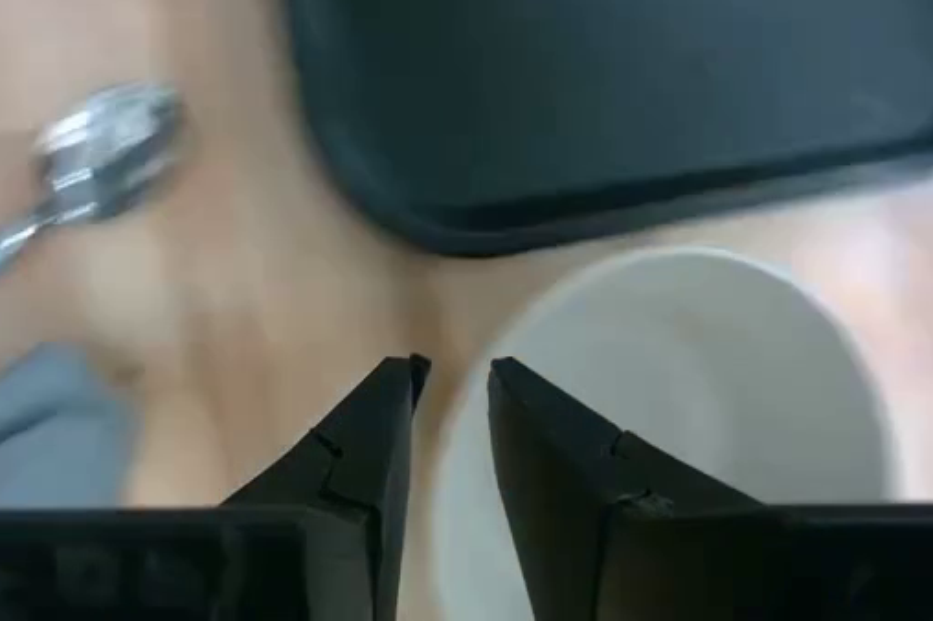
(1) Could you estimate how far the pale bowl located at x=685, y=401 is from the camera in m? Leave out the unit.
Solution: 0.269
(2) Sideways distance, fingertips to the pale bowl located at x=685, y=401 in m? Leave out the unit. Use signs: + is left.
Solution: -0.115
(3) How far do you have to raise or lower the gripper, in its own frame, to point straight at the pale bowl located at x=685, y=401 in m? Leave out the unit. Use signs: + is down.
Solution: +0.086
